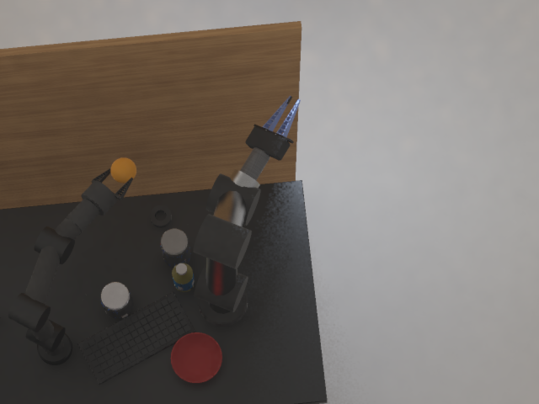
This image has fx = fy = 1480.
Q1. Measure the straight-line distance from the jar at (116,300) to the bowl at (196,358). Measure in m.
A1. Around 0.27 m

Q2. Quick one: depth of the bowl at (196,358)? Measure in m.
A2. Around 4.08 m

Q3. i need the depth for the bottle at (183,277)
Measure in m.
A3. Around 4.04 m

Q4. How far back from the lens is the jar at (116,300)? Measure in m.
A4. Around 4.03 m

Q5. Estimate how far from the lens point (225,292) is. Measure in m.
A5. Around 3.90 m

